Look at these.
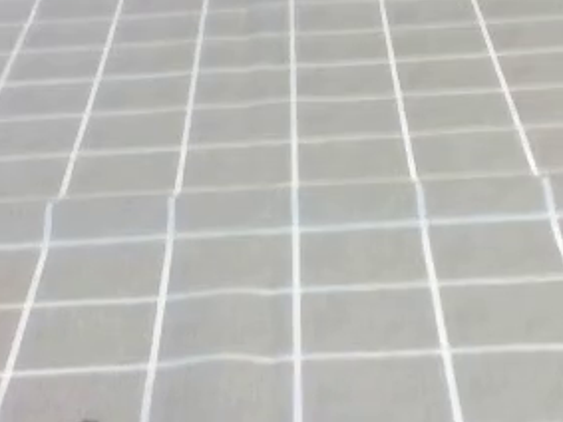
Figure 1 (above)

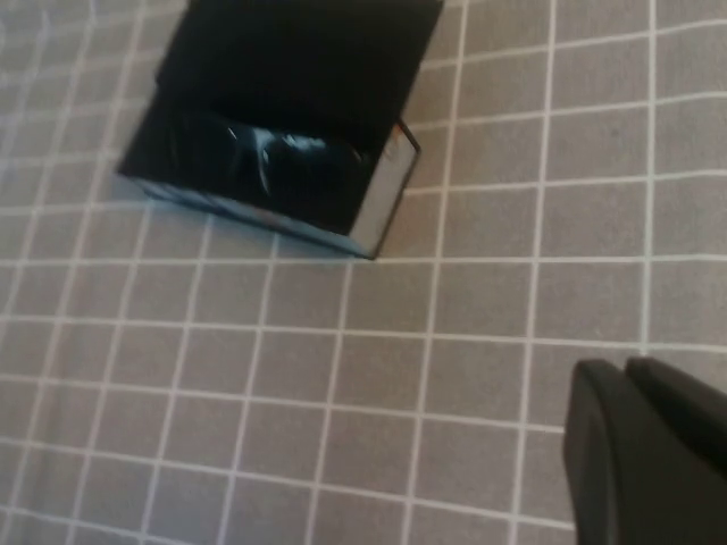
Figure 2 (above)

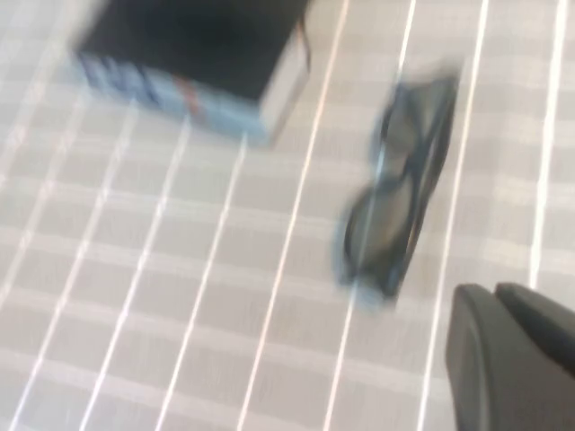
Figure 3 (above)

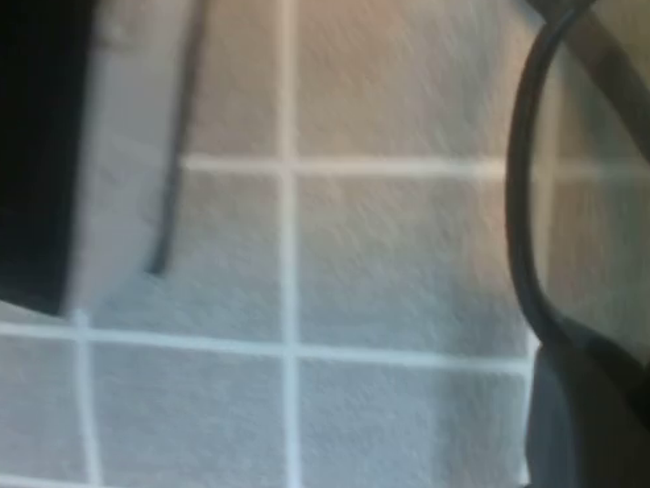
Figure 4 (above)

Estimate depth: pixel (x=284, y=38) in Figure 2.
38.5 centimeters
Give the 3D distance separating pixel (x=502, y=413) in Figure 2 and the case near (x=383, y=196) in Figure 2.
12.2 centimeters
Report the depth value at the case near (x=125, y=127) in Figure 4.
13.4 centimeters
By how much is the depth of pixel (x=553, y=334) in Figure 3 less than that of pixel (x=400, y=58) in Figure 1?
50.9 centimeters
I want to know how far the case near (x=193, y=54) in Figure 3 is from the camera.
36.7 centimeters
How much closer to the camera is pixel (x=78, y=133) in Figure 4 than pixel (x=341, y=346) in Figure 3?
19.5 centimeters
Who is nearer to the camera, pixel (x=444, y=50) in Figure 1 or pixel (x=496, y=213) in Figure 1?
pixel (x=496, y=213) in Figure 1
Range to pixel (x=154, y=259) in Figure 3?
37.3 centimeters
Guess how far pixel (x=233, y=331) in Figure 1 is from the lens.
40.8 centimeters
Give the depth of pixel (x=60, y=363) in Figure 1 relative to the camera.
39.9 centimeters
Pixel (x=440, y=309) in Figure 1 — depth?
41.2 centimeters
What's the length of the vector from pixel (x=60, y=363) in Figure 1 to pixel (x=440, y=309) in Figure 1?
13.1 centimeters
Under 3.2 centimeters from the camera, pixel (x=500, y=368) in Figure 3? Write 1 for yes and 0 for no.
0
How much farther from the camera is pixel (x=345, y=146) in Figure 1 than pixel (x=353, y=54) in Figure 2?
16.0 centimeters
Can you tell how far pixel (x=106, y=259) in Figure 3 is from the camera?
38.1 centimeters
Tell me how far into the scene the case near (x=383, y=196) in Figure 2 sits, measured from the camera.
34.9 centimeters
